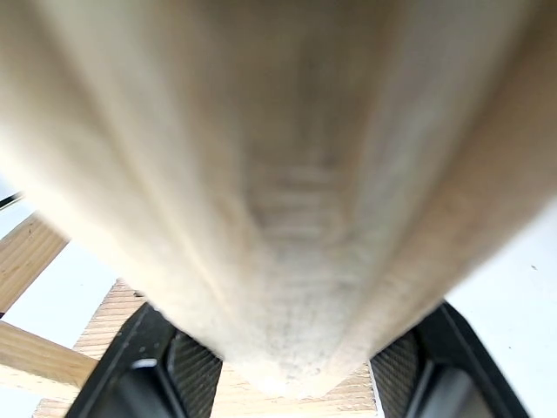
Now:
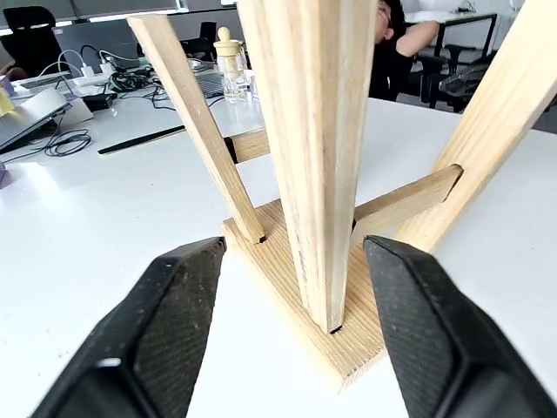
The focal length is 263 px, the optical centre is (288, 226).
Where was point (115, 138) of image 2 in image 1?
out of view
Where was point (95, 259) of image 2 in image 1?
out of view
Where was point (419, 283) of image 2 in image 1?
on the gripper
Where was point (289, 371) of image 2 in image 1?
out of view
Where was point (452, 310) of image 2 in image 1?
on the gripper
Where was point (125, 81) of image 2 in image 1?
out of view
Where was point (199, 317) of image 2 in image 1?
on the gripper
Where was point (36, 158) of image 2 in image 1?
out of view
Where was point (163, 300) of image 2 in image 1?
on the gripper
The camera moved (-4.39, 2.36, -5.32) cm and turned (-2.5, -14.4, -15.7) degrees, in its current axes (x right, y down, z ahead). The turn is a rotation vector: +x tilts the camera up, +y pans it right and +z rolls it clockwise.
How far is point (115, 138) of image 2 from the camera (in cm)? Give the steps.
Match in image 1: out of view, so can't triangulate
Depth by eye ~ 65.4 cm
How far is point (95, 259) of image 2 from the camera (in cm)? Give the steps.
Match in image 1: out of view, so can't triangulate
Depth by eye ~ 33.0 cm
